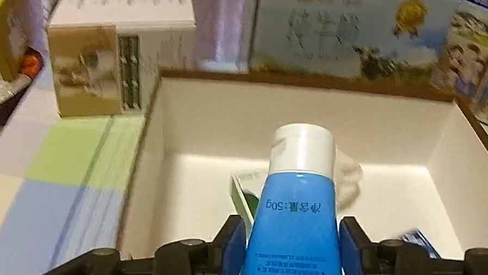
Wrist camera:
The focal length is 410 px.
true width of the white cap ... 1 in.
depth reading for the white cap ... 6 in.
